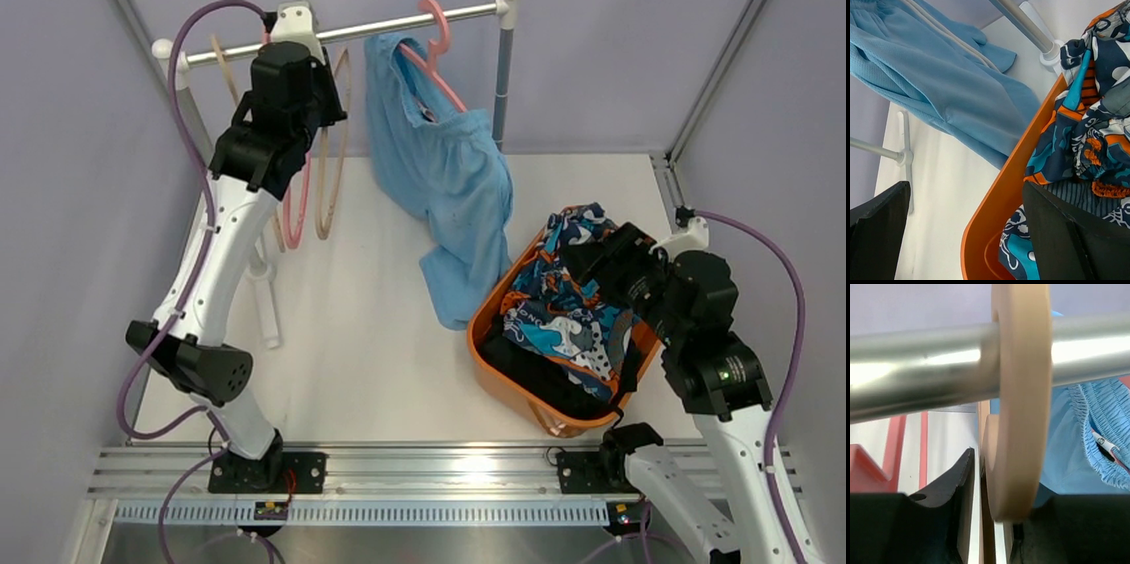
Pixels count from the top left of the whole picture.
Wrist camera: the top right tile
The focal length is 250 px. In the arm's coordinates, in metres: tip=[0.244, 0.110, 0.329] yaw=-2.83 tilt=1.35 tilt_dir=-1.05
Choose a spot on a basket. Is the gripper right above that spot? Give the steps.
Basket: pixel (1010, 189)
Spot straight below the gripper: (1117, 225)
Gap right in the image ~ -0.086 m
Gap up in the image ~ 0.045 m
Image right, in the arm's axes = (cos(yaw), sin(yaw)) = (cos(-2.83), sin(-2.83)) = (-0.952, -0.307)
Image up, in the arm's axes = (-sin(yaw), cos(yaw)) = (0.307, -0.952)
Move = gap right * image right + gap up * image up = -0.086 * (-0.952, -0.307) + 0.045 * (0.307, -0.952) = (0.096, -0.016) m
Goal = tip + move = (0.244, 0.110) + (0.096, -0.016) = (0.340, 0.094) m
Length of the move = sqrt(0.096**2 + (-0.016)**2) = 0.097 m
Lined up (within 0.02 m)? 0.097 >= 0.02, so no
